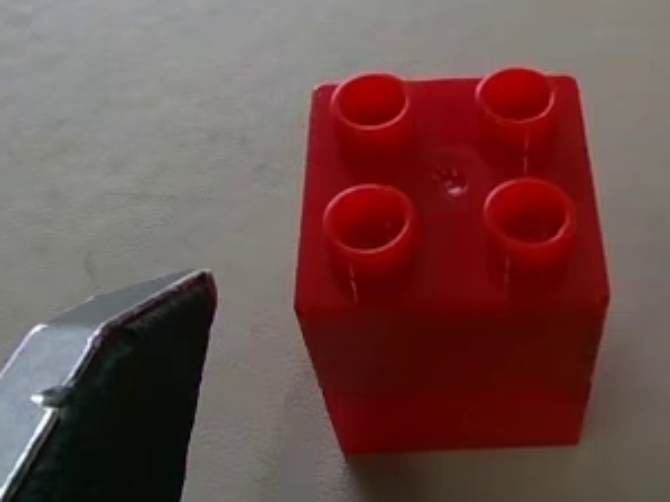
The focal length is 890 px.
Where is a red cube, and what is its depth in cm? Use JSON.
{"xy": [451, 276], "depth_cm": 9.4}
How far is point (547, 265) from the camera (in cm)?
9.1
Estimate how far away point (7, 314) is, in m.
0.13
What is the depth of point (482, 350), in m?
0.10
